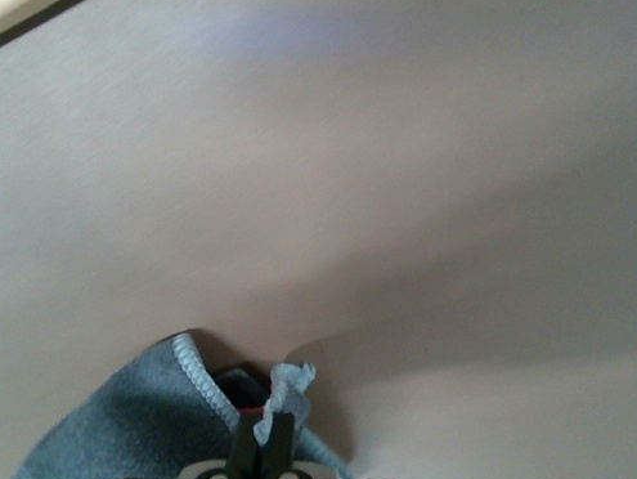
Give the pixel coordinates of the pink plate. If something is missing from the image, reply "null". null
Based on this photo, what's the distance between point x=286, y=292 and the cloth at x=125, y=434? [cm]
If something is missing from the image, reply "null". roughly 8.0 centimeters
